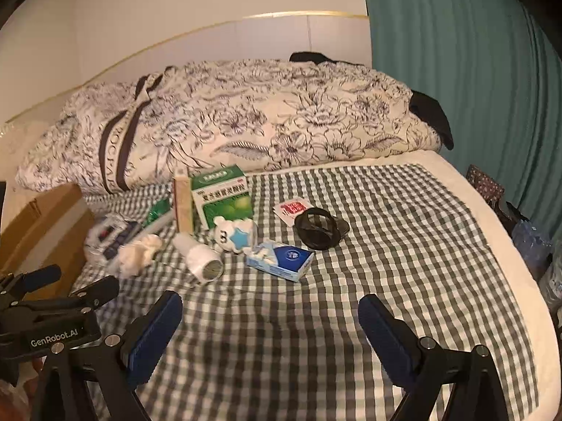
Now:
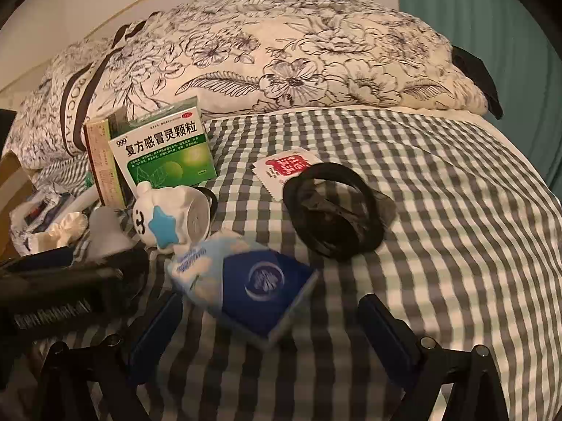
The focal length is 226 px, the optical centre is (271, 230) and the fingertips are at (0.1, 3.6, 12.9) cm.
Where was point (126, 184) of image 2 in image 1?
[198, 217]
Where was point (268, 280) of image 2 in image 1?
[294, 254]
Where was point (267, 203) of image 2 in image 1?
[285, 228]
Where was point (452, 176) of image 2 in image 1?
[386, 205]
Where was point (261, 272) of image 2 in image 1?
[290, 252]
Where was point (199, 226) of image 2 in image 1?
[253, 239]
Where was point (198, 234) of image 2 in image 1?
[253, 243]
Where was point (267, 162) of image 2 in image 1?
[281, 206]
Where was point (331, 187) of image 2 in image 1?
[317, 218]
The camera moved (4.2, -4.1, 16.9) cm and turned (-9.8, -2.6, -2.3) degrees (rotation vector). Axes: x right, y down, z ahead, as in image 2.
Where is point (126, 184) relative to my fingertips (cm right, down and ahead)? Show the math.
Same point in image 1: (198, 217)
Lens distortion: too large to triangulate
Depth by eye ≈ 20.2 cm
Right of the camera ≈ -15.5 cm
Down from the camera ≈ -4.9 cm
Offset = (right, down, depth) - fingertips = (-15.5, -4.9, 20.2) - (0.1, 3.6, 12.9) = (-15.6, -8.5, 7.3) cm
If I closed now, would that point be between the fingertips? no
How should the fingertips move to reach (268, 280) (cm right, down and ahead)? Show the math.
Same point in image 1: (294, 254)
Lens distortion: small
With the camera's turn undone = (294, 254) rotated by (9.8, 2.6, 2.3) degrees = (304, 216)
Parallax in y = 216 - 280 = -64 px
Pixels from centre = 216 - 230 = -14 px
Depth = (focal length × move down - pixels from centre × move ahead) / parallax = (226 × (-4.1) - (-14) × 16.9) / (-64) = (-926.6 - (-236.6)) / (-64) = -690 / (-64) = 10.8 cm
Right of the camera = (x - centre x) × depth / focal length = (268 - 271) × 10.8 / 226 = -0.1 cm
Down from the camera = (y - centre y) × depth / focal length = (280 - 230) × 10.8 / 226 = 2.4 cm
Offset = (right, down, depth) - fingertips = (-0.1, 2.4, 10.8) - (0.1, 3.6, 12.9) = (-0.2, -1.2, -2.1) cm
If I closed now, would that point be between the fingertips? maybe
